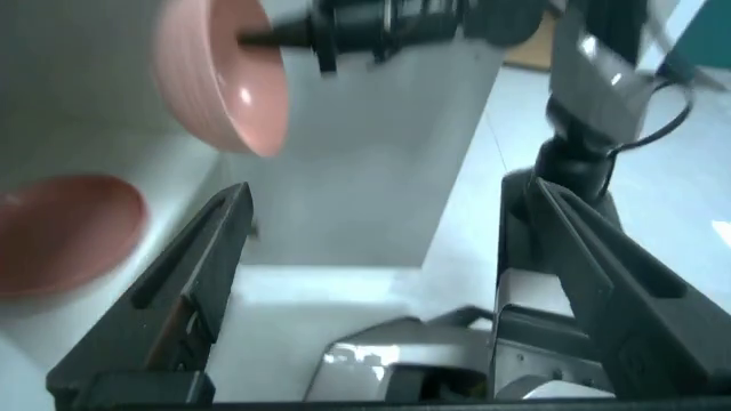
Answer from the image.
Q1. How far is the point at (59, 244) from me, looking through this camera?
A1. about 15.0 inches

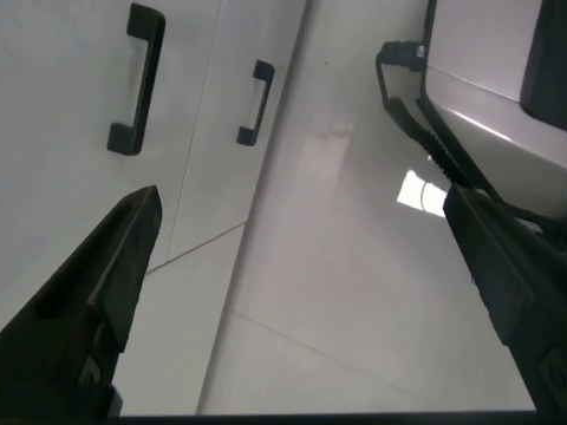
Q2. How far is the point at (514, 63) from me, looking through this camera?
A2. about 14.9 inches

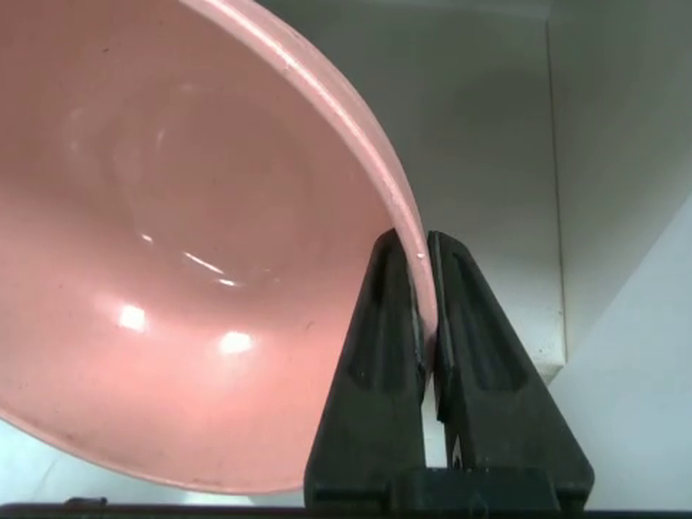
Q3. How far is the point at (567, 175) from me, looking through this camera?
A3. about 15.6 inches

